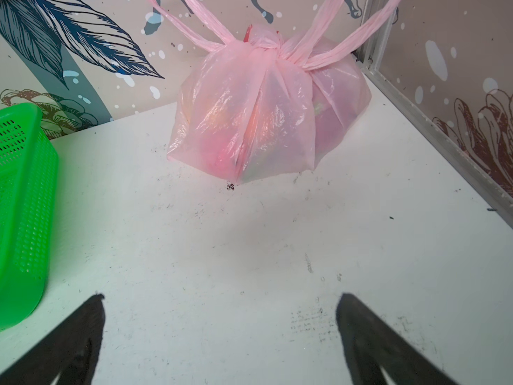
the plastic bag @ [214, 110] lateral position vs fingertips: left by 0.007 m
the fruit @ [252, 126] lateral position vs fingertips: right by 0.042 m
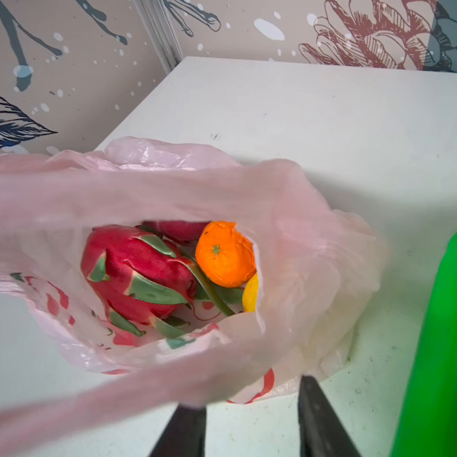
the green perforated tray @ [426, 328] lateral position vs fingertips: right by 0.109 m
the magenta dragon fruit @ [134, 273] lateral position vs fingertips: left by 0.108 m
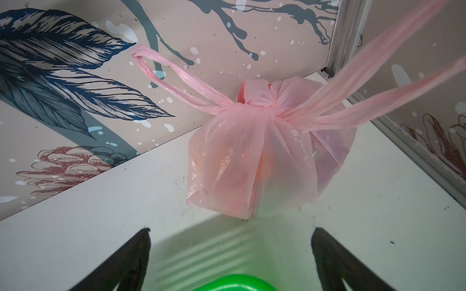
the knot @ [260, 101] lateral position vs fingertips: right by 0.041 m
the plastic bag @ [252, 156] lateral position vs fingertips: right by 0.029 m
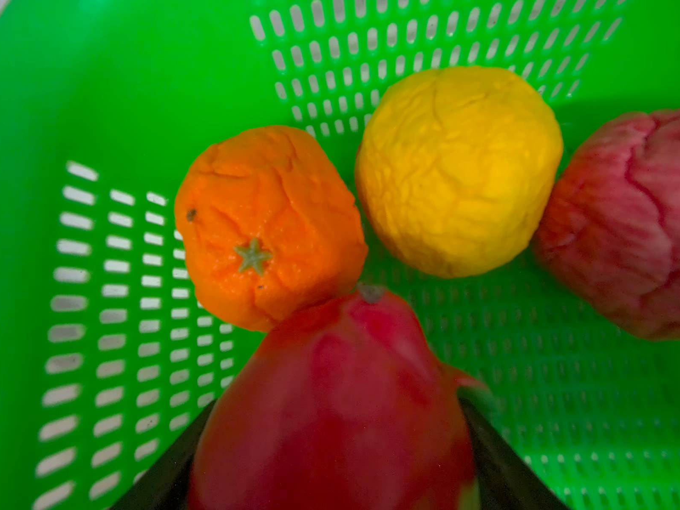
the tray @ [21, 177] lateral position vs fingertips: left by 0.080 m
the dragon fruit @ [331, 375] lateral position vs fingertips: left by 0.001 m
